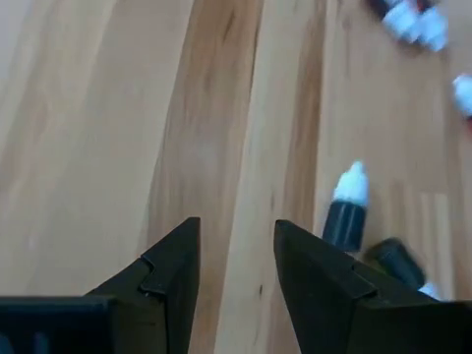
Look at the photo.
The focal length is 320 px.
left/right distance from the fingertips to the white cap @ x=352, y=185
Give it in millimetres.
63 mm to the right
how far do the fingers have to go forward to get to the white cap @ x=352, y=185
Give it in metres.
0.062 m
